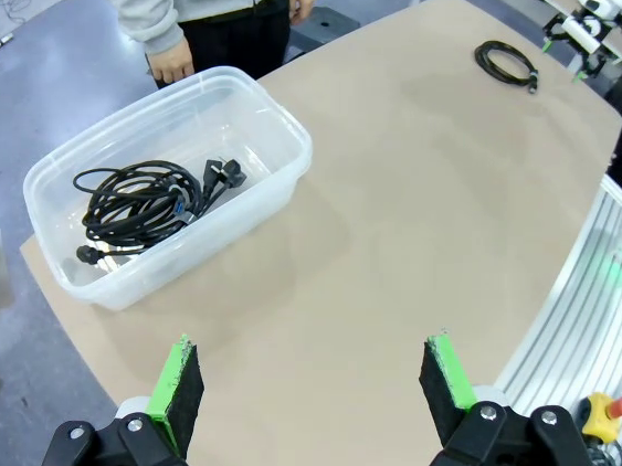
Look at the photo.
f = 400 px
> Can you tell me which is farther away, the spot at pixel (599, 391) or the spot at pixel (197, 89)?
The spot at pixel (599, 391).
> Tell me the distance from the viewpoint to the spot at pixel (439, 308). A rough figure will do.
Approximately 20 inches.
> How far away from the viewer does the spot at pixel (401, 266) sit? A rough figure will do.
Approximately 21 inches.
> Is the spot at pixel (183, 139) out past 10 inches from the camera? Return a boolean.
True
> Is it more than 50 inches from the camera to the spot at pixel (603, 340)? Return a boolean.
False
